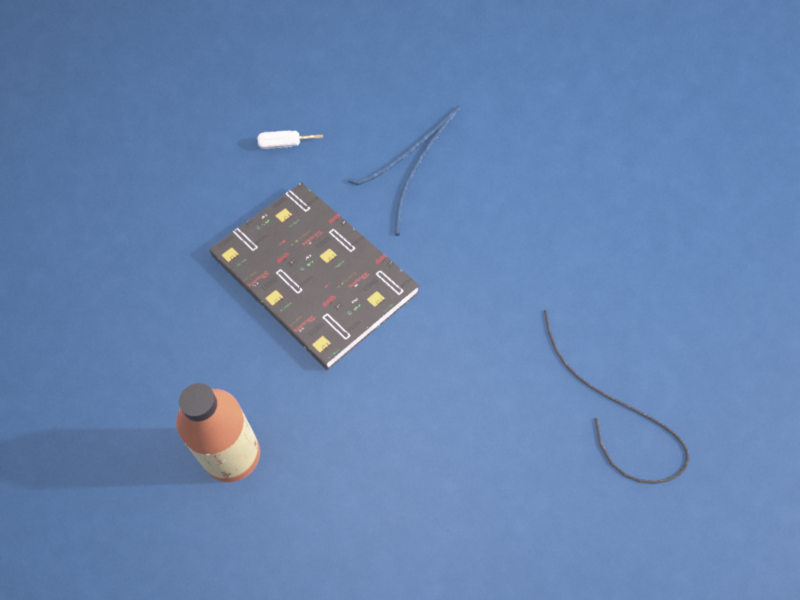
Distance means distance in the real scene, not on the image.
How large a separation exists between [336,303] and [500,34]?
49.9cm

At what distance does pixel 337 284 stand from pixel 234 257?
0.126m

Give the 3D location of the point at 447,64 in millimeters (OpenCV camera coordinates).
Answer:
(66, -328, 1038)

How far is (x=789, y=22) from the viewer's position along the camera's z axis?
1077 millimetres

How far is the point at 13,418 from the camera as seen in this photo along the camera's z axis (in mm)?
782

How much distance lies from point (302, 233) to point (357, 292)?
105mm

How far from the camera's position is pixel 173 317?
841mm

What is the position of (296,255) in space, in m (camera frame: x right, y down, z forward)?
(-0.120, -0.051, 0.863)

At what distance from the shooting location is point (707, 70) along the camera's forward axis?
103.0 centimetres

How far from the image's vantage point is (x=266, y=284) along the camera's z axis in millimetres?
844

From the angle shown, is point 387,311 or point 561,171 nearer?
point 387,311

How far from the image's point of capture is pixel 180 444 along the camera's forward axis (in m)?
0.767

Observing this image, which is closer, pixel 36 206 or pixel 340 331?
pixel 340 331

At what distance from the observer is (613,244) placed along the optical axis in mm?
887

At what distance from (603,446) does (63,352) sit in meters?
0.588

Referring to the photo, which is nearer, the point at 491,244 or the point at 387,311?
the point at 387,311

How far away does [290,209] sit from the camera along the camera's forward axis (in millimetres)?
896

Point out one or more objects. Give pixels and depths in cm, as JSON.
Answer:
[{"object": "book", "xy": [315, 274], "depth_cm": 85.0}]
